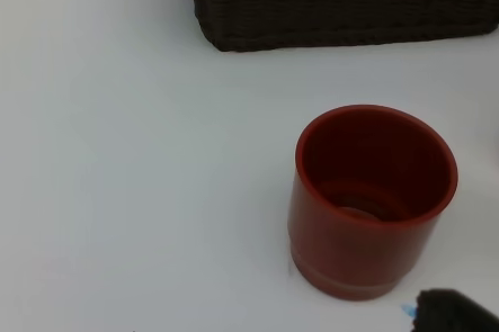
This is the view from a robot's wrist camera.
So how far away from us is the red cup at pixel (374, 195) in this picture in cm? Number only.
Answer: 44.1
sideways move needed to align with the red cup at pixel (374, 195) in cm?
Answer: 12.2 to the right
